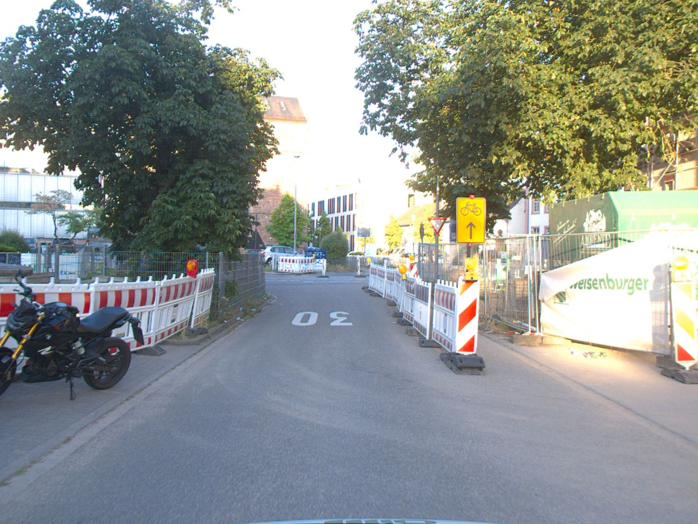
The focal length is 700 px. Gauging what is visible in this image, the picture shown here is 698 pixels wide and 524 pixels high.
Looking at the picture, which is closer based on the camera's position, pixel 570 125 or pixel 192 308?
pixel 192 308

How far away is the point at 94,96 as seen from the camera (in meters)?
14.6

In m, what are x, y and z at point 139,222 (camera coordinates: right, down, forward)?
(-5.39, -0.97, 18.07)

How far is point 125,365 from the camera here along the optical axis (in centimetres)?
822

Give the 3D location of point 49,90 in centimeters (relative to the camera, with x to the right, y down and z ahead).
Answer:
(-729, -398, 1706)

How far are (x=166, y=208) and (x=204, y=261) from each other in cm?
138

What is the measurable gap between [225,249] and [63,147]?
4.06 metres

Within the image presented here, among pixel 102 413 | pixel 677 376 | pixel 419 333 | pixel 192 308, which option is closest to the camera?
pixel 102 413

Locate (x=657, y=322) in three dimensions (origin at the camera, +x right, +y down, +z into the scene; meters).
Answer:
(4.66, 0.86, 10.67)

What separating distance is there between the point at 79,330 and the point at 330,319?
9637mm

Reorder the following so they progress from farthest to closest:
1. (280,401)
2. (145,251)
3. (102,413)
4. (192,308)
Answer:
(145,251)
(192,308)
(280,401)
(102,413)

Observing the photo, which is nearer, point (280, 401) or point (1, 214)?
point (280, 401)

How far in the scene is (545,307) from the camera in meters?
13.5

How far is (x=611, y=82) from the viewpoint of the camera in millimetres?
13480

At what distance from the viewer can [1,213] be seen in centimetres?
7910

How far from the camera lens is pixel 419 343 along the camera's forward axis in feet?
42.0

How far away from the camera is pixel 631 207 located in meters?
11.4

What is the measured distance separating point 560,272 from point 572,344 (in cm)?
128

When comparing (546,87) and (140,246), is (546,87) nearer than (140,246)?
Yes

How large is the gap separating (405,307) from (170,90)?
26.2ft

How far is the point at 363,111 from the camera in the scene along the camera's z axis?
1701cm

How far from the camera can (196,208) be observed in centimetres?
1556

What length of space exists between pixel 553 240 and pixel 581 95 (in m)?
2.97
